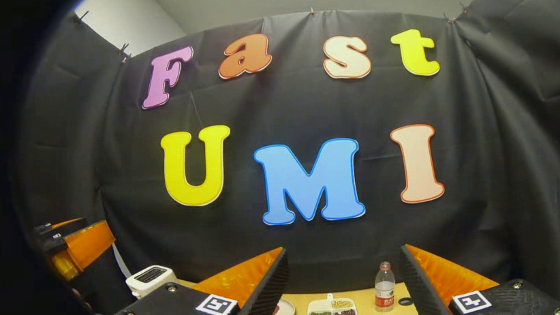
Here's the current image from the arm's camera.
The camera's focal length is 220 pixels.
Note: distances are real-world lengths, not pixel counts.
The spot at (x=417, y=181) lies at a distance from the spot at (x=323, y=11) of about 35 inches.
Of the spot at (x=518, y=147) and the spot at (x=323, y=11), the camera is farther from the spot at (x=323, y=11).
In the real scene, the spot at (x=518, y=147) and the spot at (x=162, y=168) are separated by 51 inches, point to point.
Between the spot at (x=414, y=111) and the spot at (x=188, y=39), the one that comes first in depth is the spot at (x=414, y=111).
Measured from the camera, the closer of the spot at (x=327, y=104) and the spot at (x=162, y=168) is the spot at (x=327, y=104).
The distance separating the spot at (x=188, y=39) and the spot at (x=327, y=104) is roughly 32 inches.
